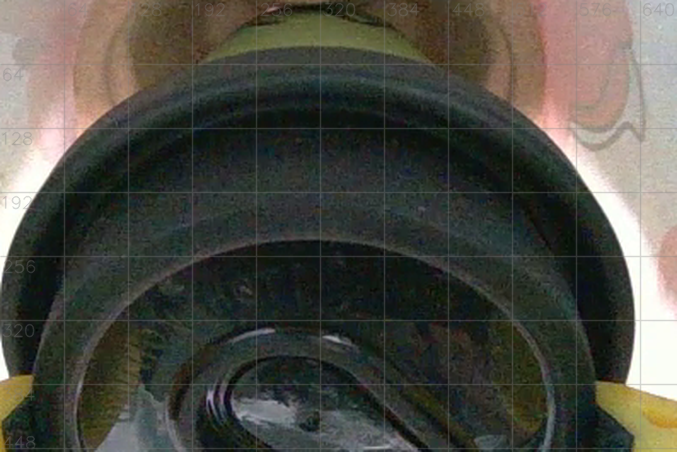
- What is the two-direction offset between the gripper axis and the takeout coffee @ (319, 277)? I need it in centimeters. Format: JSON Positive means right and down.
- {"right_cm": 0.1, "down_cm": -2.9}
